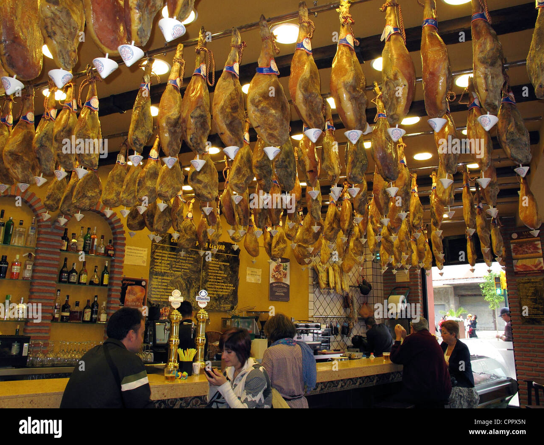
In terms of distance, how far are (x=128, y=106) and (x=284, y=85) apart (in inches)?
68.1

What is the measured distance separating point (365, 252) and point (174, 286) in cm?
600

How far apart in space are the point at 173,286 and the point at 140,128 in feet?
15.8

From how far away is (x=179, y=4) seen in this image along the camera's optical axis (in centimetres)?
146

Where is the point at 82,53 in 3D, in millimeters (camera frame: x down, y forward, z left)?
(-1577, 3653, 1765)

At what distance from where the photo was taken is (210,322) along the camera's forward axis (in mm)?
7626

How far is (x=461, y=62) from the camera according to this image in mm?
3663

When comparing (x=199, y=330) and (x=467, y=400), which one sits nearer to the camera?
(x=199, y=330)

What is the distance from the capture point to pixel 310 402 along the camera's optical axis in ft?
14.0

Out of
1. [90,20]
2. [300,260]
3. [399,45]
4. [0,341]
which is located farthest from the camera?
[300,260]

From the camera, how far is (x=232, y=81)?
241 cm

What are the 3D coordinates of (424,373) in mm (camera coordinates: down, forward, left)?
(1695, 4388, -1706)

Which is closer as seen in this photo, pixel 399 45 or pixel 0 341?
pixel 399 45

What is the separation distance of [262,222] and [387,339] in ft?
14.1

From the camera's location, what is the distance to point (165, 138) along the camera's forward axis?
2613 millimetres

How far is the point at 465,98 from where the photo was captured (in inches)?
172

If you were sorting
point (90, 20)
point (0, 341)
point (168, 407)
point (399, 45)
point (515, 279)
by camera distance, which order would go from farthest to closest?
point (515, 279) → point (0, 341) → point (168, 407) → point (399, 45) → point (90, 20)

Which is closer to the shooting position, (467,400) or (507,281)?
(467,400)

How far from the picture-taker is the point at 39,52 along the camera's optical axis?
160cm

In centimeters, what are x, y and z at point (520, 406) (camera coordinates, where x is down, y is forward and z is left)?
(341, 726, -460)

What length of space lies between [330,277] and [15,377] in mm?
6925

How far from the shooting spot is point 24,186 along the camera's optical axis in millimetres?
3115

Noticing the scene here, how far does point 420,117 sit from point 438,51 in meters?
2.66
